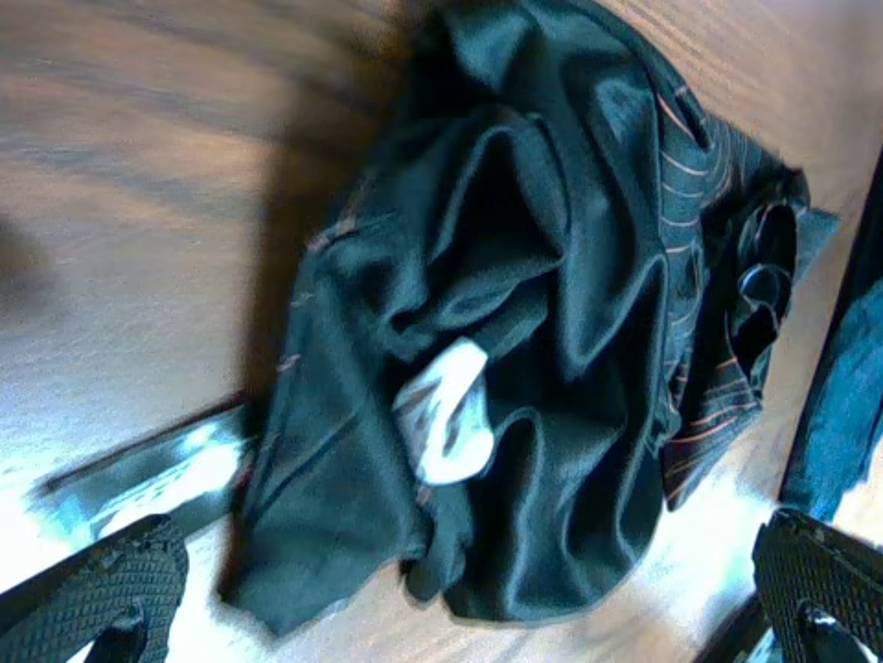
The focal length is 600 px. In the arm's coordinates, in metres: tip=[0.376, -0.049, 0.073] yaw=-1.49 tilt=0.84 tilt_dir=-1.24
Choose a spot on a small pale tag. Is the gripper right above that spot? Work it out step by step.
Small pale tag: at (451, 415)
Spot straight below the gripper: (228, 405)
Offset right in the picture ≈ 0.044 m
Offset up in the picture ≈ -0.006 m
Picture right, in the arm's axes = (cos(yaw), sin(yaw)) = (cos(-1.49), sin(-1.49)) = (0.081, -0.997)
Picture up, in the arm's axes = (-sin(yaw), cos(yaw)) = (0.997, 0.081)
Move = offset right × picture right + offset up × picture up = 0.044 × (0.081, -0.997) + (-0.006) × (0.997, 0.081) = (-0.002, -0.044) m
Target = tip + move = (0.376, -0.049) + (-0.002, -0.044) = (0.374, -0.093) m
Distance to move = √((-0.002)² + (-0.044)²) = 0.044 m
Lined up (within 0.02 m)? 0.044 ≥ 0.02, so no
